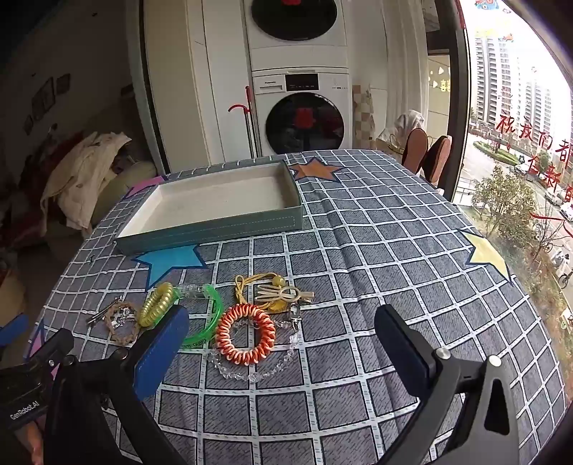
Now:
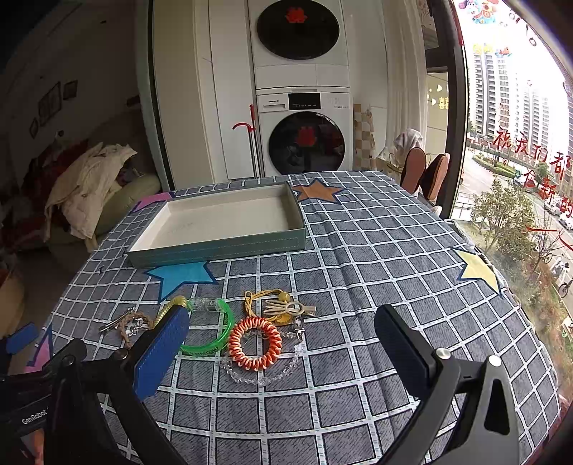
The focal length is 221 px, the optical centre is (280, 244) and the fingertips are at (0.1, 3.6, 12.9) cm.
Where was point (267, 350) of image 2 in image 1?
[259, 342]
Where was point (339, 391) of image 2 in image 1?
[339, 389]
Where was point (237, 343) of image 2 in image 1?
[225, 334]
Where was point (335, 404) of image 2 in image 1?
[335, 403]
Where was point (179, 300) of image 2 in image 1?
[165, 287]
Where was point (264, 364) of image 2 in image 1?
[256, 358]
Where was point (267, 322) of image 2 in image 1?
[259, 310]
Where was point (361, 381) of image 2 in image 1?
[364, 377]
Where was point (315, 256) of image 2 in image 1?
[313, 237]
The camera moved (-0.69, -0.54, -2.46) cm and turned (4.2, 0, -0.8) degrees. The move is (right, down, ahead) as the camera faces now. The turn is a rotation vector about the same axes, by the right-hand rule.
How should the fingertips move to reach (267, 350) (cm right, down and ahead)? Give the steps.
Match in image 1: (259, 342)
Lens distortion: too large to triangulate
Estimated depth ≈ 19.1 cm
Right of the camera ≈ -1.2 cm
Down from the camera ≈ 10.0 cm
Offset = (right, down, depth) - fingertips = (-1.2, 10.0, 19.1) - (0.1, 3.6, 12.9) = (-1.3, 6.4, 6.2) cm
Between the fingers? no
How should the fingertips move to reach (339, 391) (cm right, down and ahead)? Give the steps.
Match in image 1: (339, 389)
Lens distortion: too large to triangulate
Estimated depth ≈ 15.5 cm
Right of the camera ≈ 5.1 cm
Down from the camera ≈ 12.8 cm
Offset = (right, down, depth) - fingertips = (5.1, 12.8, 15.5) - (0.1, 3.6, 12.9) = (5.0, 9.2, 2.6) cm
Between the fingers? no
